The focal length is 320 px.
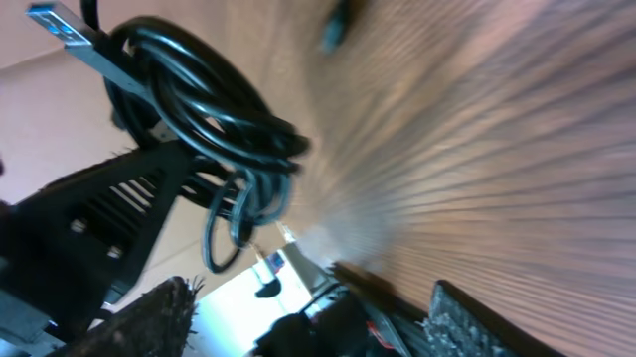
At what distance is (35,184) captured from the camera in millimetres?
853

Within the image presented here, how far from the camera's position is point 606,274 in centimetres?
12.2

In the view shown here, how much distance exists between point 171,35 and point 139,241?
4.24 inches

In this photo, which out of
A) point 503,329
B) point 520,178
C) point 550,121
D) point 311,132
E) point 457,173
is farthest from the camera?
point 311,132

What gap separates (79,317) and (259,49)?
10.22 inches

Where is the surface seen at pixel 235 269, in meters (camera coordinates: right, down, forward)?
(-0.242, 0.280, 0.974)

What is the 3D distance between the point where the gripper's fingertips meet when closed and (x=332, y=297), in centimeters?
40.6

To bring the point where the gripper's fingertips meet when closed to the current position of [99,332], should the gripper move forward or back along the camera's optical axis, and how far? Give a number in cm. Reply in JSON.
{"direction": "back", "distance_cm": 3.2}

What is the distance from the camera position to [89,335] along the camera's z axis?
62mm

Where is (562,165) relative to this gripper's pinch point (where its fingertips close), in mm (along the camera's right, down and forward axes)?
(88, -39, 19)

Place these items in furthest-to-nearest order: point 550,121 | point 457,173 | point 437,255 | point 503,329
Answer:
point 437,255
point 457,173
point 550,121
point 503,329

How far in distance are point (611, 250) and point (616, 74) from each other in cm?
6.6

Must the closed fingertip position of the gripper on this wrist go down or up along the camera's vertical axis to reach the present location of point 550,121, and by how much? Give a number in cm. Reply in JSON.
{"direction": "up", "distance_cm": 5.4}

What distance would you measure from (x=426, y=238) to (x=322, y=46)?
15.2 centimetres

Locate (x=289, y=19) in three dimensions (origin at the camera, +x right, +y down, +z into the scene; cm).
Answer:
(-1.8, -11.3, 22.9)

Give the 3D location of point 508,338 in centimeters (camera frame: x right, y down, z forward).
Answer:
(3.7, 3.1, 6.1)

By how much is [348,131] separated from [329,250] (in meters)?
0.361

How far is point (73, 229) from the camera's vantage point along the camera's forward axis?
154 mm

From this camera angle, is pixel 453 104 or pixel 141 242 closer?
pixel 453 104

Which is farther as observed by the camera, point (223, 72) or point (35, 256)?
point (35, 256)

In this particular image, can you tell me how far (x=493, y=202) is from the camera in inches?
6.05

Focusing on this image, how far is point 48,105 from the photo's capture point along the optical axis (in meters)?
0.860

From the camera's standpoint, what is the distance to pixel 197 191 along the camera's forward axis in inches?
7.38

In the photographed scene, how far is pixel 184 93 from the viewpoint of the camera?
0.116 metres

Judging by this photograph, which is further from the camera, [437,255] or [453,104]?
[437,255]

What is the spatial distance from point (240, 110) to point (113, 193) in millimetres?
95

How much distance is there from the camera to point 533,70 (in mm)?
105
